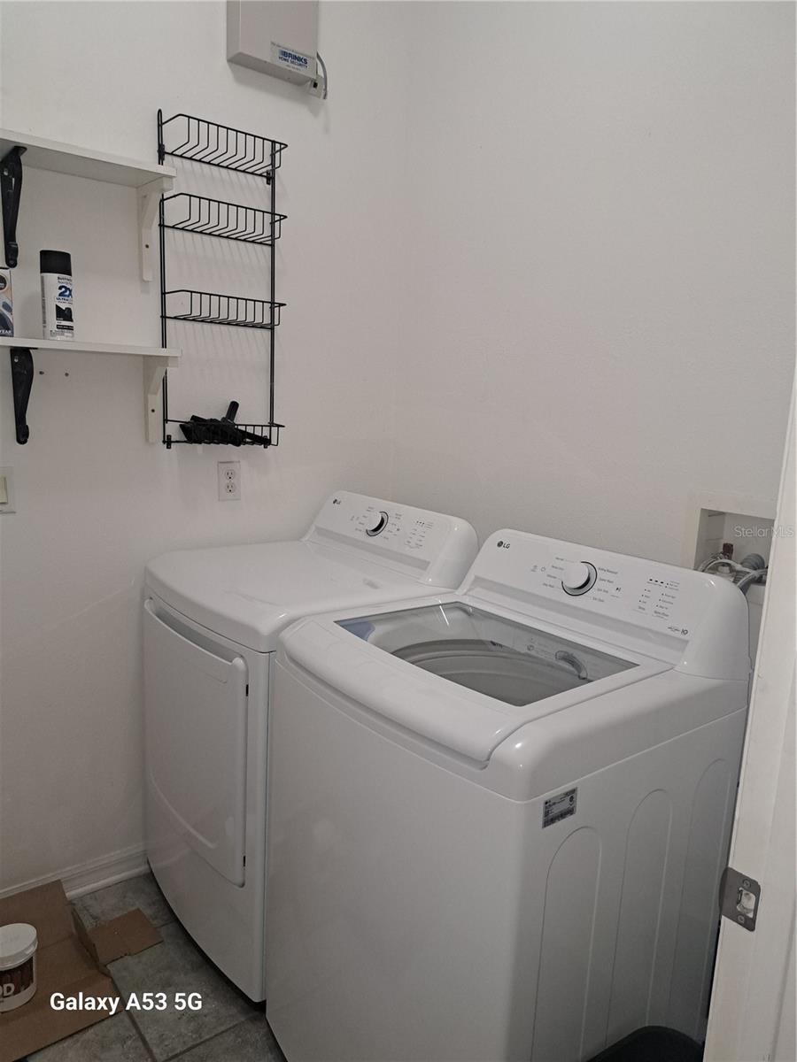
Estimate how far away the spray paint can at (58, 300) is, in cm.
174.4
